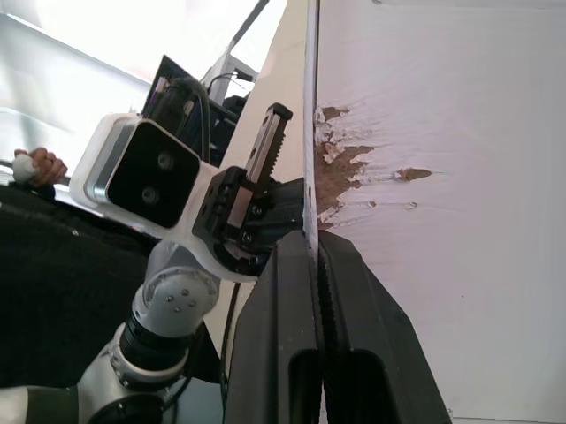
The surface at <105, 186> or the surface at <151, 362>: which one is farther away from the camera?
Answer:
The surface at <151, 362>
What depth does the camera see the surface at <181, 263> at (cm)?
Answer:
24.1 centimetres
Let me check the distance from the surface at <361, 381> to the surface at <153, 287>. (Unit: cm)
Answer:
21.2 centimetres
